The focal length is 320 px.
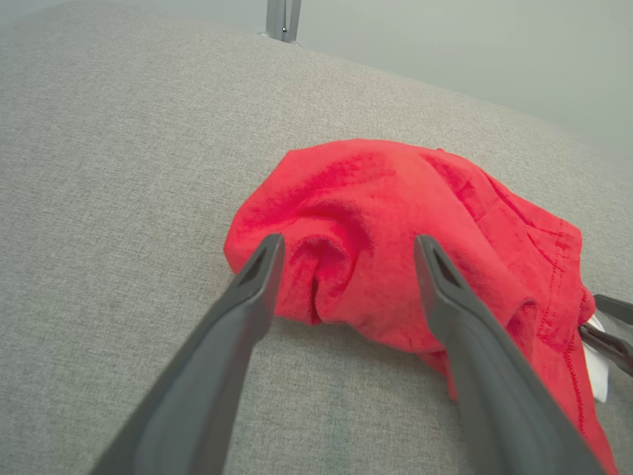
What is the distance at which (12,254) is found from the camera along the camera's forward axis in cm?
18.2

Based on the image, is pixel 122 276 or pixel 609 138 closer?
pixel 122 276

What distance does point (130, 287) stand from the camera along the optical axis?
0.18 meters

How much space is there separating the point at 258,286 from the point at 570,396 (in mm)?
200

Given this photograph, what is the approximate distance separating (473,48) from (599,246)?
21.26 inches

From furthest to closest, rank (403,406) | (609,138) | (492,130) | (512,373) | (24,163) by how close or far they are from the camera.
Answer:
1. (609,138)
2. (492,130)
3. (24,163)
4. (403,406)
5. (512,373)

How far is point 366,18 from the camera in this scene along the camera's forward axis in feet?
2.03

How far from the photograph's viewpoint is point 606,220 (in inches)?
10.93

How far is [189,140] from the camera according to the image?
0.791 feet

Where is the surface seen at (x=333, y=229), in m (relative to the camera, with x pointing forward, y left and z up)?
(0.150, -0.008, 0.004)

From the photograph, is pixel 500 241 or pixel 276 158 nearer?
pixel 500 241

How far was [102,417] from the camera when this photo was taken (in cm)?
15.8

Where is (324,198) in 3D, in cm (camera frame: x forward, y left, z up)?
(15.3, -0.4, 1.9)

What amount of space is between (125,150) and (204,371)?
215 millimetres

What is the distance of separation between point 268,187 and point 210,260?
6.2 centimetres

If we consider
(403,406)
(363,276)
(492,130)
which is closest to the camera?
(363,276)

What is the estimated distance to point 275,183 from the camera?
16.5cm

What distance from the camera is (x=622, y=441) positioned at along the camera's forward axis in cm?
18.0

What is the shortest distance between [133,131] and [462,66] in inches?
26.17

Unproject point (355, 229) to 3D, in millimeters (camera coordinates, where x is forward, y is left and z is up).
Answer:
(147, -18, 4)

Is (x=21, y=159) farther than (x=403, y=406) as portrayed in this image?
Yes

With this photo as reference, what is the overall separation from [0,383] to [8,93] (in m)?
0.22

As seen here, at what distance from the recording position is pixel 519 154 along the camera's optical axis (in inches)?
12.43
